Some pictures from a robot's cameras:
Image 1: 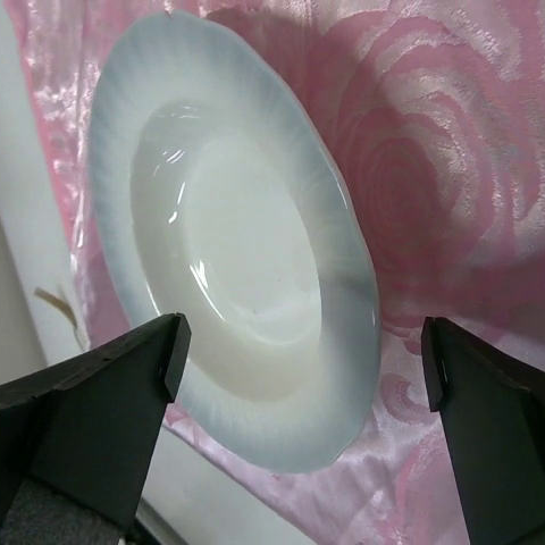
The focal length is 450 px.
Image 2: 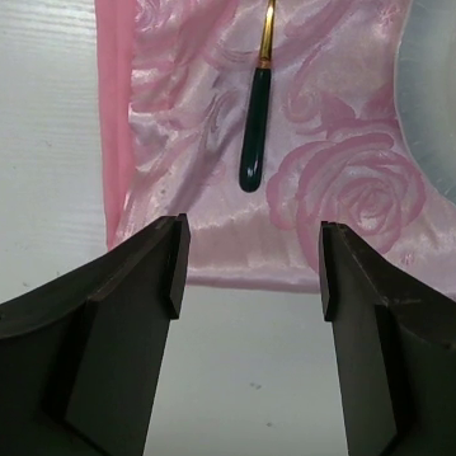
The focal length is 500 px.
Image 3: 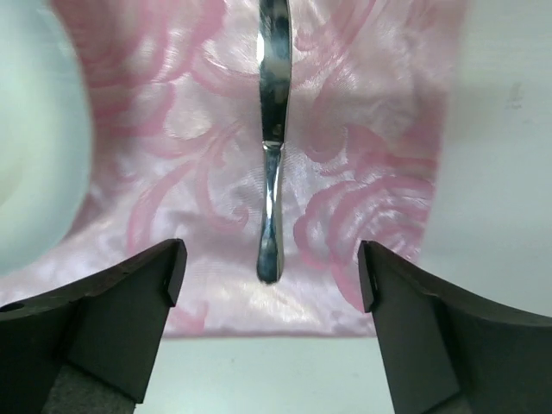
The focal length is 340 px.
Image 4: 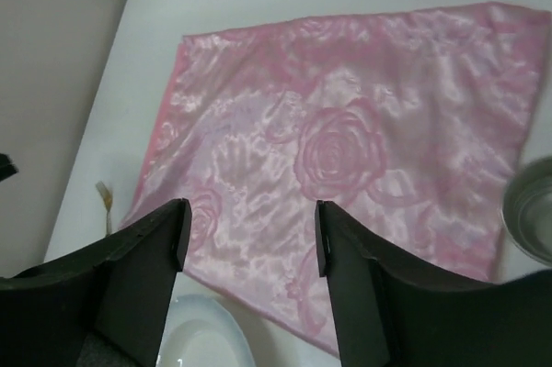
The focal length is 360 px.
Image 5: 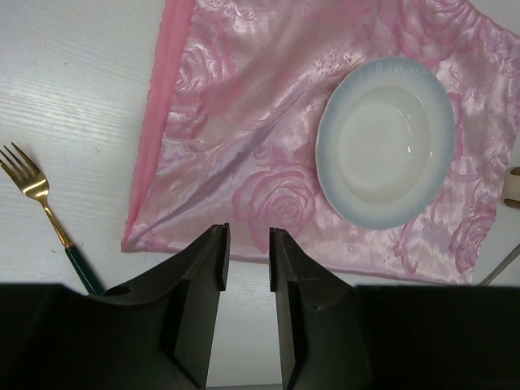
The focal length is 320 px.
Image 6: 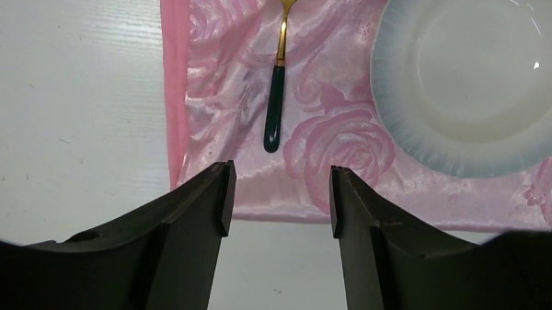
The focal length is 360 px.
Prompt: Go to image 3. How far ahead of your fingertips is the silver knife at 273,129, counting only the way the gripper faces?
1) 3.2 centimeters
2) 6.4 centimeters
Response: 2

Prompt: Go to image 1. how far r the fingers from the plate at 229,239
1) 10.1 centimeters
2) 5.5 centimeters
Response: 1

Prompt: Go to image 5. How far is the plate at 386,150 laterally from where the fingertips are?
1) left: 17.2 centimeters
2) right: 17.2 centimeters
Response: 2

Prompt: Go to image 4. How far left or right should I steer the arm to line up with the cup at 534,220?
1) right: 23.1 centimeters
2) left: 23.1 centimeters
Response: 1

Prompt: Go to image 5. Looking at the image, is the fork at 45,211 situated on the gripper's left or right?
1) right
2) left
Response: 2

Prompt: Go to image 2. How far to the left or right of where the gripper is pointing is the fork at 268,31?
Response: Right: 0.3 centimeters

